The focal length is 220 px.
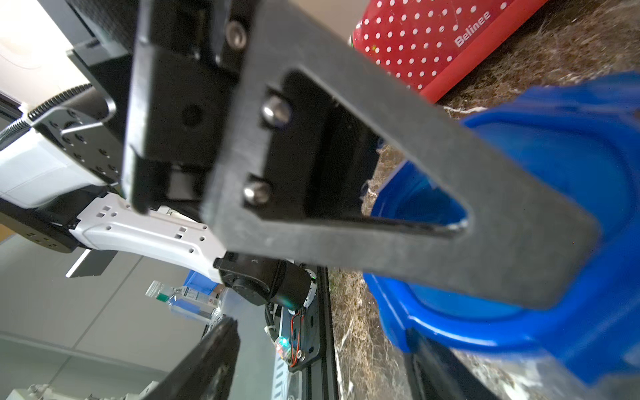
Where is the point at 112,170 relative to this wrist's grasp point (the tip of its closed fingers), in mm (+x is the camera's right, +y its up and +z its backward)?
(-140, 68, -56)

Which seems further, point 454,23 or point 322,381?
point 454,23

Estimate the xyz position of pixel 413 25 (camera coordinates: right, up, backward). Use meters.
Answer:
(0.131, 0.224, -0.310)

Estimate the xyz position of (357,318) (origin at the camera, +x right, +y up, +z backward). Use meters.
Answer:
(0.049, -0.140, -0.279)

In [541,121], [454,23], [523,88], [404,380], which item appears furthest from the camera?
[454,23]

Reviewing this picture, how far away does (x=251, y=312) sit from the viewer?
521 mm

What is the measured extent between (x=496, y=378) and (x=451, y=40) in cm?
36.1

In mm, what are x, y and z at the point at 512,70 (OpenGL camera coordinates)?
(247, 152, -285)

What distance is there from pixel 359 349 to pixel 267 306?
213 mm

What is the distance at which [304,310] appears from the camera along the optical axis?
351 millimetres

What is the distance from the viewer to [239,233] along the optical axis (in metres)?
0.06

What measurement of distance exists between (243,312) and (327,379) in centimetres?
35.8

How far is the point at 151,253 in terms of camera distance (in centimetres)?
29.4

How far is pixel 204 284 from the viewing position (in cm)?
74.1

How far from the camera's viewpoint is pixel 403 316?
0.08 meters

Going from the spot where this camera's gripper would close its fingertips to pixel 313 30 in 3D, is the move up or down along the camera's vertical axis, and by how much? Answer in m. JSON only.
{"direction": "up", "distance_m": 0.085}

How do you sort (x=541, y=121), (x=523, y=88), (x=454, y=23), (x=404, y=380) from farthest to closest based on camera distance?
(x=454, y=23) > (x=523, y=88) > (x=404, y=380) > (x=541, y=121)

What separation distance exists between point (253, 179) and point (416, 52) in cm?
36.5

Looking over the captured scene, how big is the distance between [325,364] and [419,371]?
244mm

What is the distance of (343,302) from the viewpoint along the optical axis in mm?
311

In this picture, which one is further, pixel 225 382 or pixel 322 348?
pixel 322 348

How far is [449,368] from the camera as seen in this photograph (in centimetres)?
6.4

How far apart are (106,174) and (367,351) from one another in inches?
11.01

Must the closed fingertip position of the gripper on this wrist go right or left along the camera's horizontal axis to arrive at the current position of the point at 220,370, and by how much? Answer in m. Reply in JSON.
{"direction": "left", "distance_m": 0.036}

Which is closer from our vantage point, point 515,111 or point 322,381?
point 515,111

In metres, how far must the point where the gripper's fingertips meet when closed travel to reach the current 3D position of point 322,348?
0.23

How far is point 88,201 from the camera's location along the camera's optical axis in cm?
29.7
